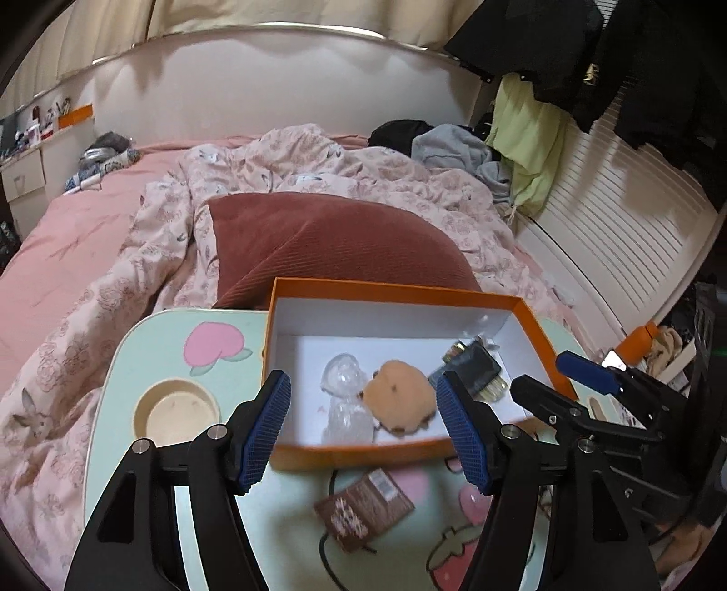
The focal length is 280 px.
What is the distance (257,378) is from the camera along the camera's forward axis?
0.703 ft

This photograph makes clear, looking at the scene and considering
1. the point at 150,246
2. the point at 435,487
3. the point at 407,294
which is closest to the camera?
the point at 435,487

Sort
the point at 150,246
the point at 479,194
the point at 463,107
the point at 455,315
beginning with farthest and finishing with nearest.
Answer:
the point at 463,107, the point at 479,194, the point at 150,246, the point at 455,315

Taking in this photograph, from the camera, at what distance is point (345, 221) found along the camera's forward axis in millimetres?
292

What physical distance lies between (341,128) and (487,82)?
67.9cm

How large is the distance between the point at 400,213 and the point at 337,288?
7.04 inches

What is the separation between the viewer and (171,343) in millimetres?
213

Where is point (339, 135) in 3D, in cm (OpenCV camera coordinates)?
(-10.0, -74.9, 107.5)

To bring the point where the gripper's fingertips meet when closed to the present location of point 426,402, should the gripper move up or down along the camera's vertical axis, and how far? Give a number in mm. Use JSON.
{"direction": "down", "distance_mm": 37}

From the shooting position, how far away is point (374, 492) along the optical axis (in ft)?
0.489

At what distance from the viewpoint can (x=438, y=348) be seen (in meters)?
0.273

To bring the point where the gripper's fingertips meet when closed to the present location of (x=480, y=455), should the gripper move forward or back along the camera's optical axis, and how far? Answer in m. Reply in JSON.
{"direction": "back", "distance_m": 0.065}

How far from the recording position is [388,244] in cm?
29.1

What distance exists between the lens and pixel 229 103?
0.859m

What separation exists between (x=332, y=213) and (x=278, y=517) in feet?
0.948

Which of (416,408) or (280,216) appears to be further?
(280,216)

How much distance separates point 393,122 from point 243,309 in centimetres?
112.6

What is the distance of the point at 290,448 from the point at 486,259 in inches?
22.63

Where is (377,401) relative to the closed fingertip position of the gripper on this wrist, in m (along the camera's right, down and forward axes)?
(0.012, 0.035, 0.064)

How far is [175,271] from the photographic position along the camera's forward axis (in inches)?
16.07

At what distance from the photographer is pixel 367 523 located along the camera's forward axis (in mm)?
133

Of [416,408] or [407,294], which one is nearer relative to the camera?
[416,408]

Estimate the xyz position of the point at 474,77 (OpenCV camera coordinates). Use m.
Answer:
(0.534, -1.079, 0.920)

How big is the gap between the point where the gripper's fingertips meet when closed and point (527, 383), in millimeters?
100

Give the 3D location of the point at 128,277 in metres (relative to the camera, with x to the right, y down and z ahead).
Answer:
(-0.332, -0.040, 0.295)

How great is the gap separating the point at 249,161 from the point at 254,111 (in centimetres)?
46.0

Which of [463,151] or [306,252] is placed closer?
[306,252]
